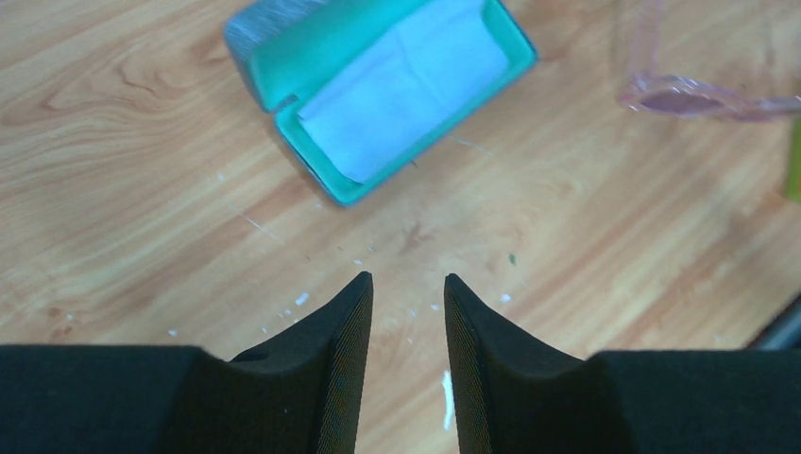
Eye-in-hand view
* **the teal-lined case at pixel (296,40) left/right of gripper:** left
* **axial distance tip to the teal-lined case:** 9.6 cm
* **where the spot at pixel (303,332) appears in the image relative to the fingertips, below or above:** below
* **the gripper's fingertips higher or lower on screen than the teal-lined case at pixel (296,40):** lower
